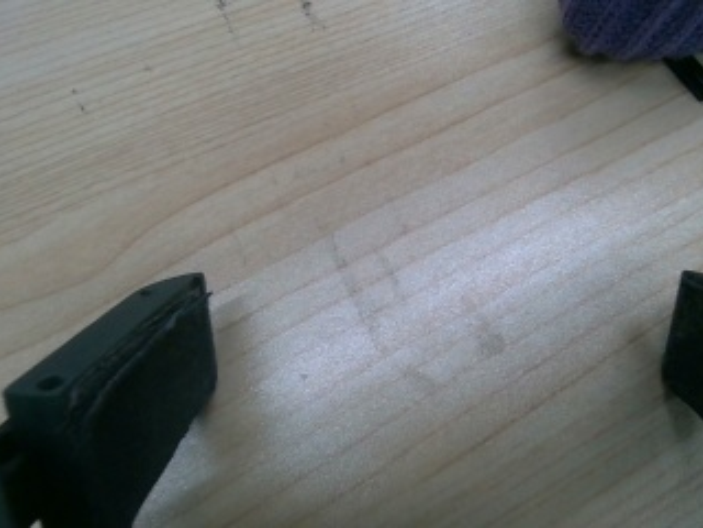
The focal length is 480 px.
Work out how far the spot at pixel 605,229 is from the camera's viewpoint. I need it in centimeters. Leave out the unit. 10.5
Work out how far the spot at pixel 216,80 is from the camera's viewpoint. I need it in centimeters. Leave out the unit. 12.8
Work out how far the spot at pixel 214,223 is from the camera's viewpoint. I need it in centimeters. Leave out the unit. 11.5
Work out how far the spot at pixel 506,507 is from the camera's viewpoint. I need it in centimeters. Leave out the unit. 9.0
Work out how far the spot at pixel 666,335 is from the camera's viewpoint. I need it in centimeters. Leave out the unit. 9.7
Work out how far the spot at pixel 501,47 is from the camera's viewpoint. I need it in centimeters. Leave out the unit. 12.4
